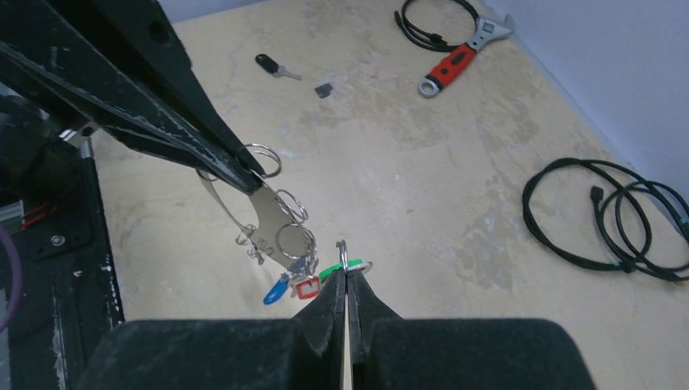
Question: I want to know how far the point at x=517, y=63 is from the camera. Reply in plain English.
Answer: I'd estimate 24.1 inches.

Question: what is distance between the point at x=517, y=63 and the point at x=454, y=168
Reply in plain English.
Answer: Looks like 10.1 inches.

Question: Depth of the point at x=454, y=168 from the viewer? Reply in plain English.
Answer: Somewhere near 20.2 inches.

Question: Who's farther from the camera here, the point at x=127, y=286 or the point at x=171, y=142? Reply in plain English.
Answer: The point at x=127, y=286 is further away.

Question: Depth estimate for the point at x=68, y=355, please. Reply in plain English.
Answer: About 15.2 inches.

